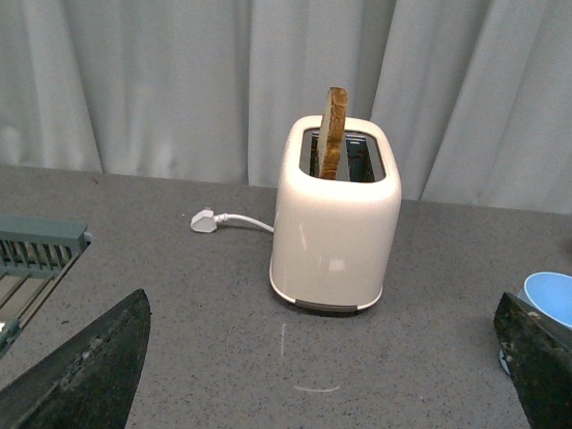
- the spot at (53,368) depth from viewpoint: 6.9 cm
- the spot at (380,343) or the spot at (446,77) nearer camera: the spot at (380,343)
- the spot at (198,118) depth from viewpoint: 68.8 cm
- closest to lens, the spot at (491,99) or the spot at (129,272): the spot at (129,272)
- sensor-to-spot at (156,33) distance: 62.1 cm
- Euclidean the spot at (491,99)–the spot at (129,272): 56.8 cm
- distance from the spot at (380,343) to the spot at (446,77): 41.1 cm
